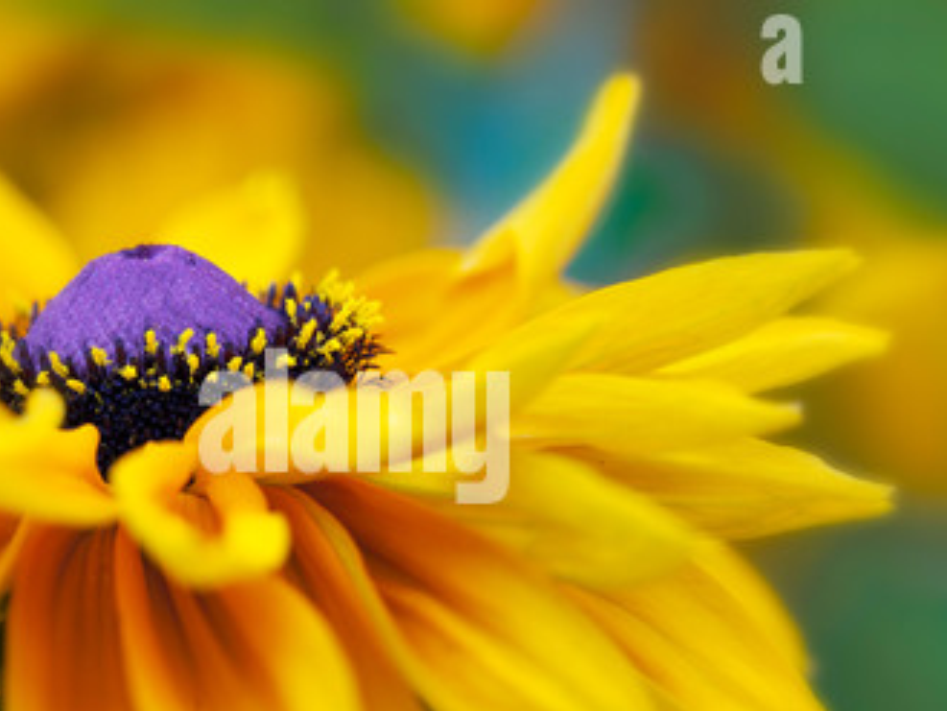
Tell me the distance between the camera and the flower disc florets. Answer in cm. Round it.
~14 cm
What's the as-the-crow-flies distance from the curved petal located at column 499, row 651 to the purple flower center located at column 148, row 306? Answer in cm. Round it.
~3 cm
